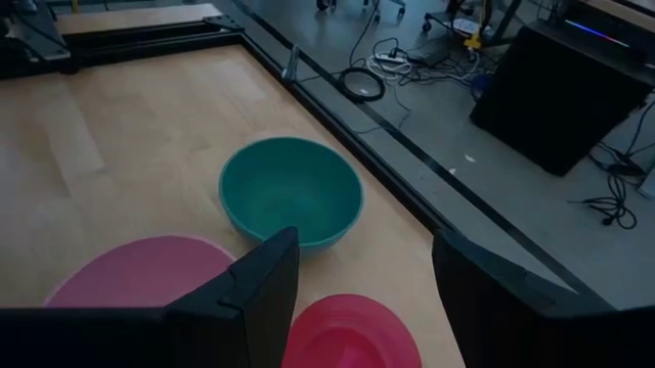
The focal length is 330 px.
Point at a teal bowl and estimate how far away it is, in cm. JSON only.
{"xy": [290, 185], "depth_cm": 42.1}
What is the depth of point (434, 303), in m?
0.376
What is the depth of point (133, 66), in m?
0.554
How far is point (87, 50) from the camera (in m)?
0.540
